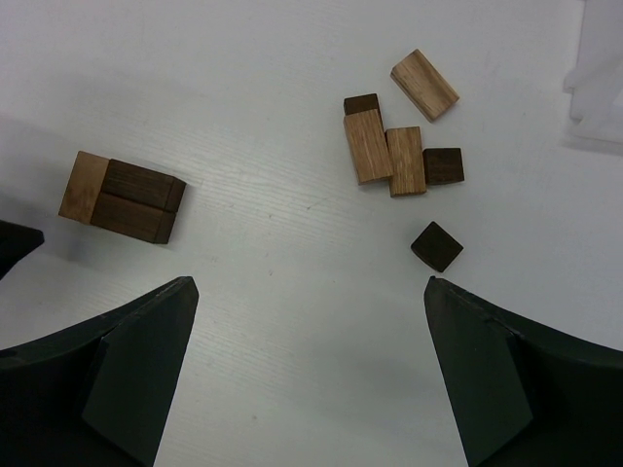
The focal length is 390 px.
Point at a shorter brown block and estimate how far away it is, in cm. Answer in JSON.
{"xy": [407, 180], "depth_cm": 33.4}
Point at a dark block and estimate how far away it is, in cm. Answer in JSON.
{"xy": [433, 247], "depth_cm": 32.9}
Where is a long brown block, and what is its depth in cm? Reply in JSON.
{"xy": [433, 96], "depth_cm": 33.7}
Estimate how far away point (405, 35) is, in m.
0.355
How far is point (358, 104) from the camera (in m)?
0.340
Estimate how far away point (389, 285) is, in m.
0.344
